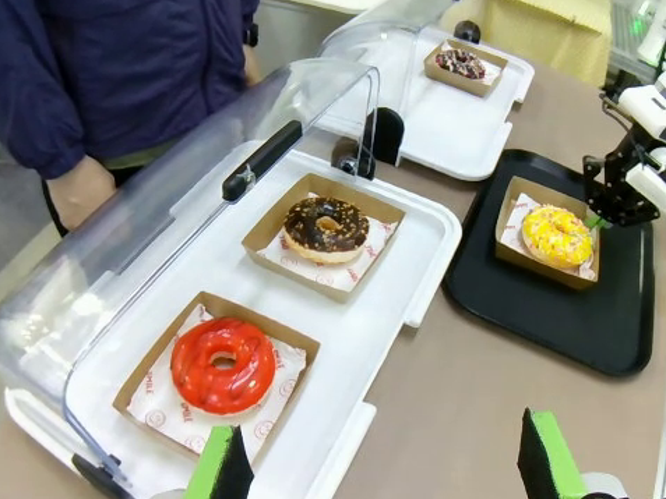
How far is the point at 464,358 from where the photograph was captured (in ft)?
1.600

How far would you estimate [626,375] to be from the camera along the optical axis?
18.73 inches

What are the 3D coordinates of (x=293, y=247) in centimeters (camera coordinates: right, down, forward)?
(-4.1, -0.2, 53.5)

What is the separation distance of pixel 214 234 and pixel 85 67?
0.269 metres

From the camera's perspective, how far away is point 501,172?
0.707 metres

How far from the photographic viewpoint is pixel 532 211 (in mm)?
608

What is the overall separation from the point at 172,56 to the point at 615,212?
58.8 centimetres

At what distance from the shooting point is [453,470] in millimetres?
406

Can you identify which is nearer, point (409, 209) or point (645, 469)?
point (645, 469)

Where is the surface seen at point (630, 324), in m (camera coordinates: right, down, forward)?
(0.360, 0.087, 0.536)

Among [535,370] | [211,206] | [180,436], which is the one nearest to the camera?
[211,206]

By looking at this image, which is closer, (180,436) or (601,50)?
(180,436)

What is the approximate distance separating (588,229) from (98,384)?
0.604 m

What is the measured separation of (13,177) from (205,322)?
206.0 cm

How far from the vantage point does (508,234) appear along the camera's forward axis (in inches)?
23.77

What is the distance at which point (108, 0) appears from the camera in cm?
49.9

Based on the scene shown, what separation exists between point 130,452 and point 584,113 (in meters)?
0.930

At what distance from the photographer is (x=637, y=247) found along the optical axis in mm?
632

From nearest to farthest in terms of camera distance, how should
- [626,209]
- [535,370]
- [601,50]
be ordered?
[535,370] < [626,209] < [601,50]

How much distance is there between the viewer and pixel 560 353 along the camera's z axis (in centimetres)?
49.5

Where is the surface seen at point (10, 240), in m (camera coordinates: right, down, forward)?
(-1.273, -0.052, 1.722)

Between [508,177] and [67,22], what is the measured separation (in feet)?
2.043
